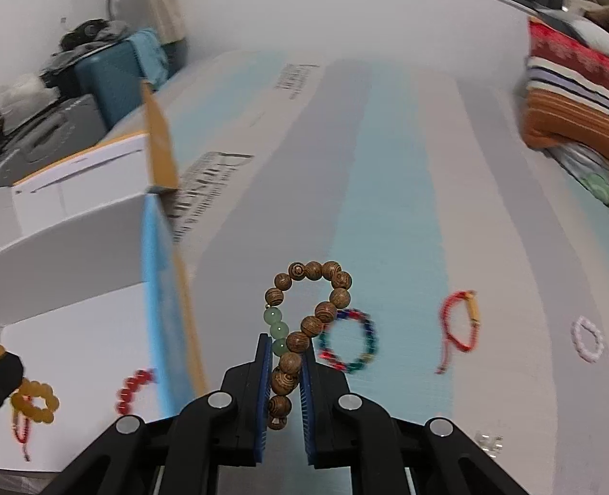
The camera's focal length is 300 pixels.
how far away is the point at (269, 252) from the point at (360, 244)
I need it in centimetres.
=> 11.1
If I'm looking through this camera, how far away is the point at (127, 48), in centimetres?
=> 71.2
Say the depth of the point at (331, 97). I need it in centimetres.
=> 71.8
